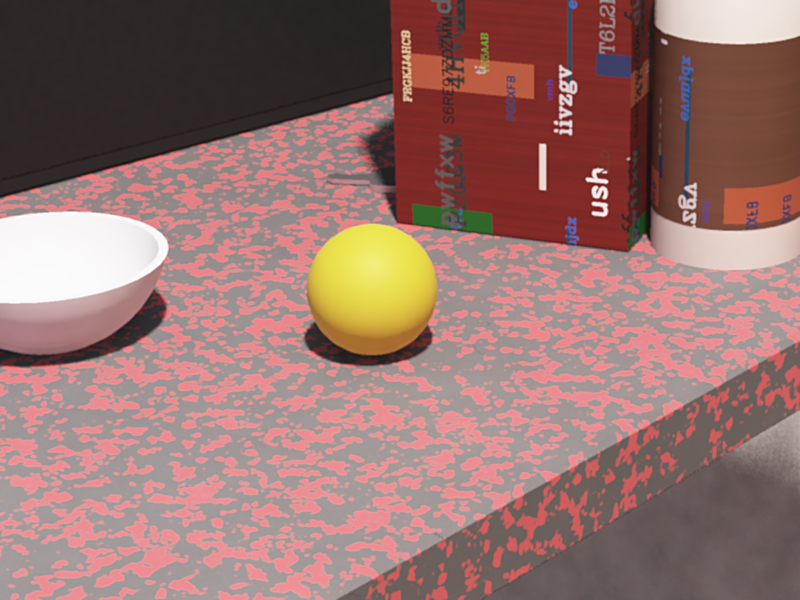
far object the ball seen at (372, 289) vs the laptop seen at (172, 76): laptop
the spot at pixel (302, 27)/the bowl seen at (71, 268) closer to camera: bowl seen at (71, 268)
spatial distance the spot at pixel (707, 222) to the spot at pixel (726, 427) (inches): 3.9
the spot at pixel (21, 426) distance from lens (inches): 26.9
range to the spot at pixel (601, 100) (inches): 31.0
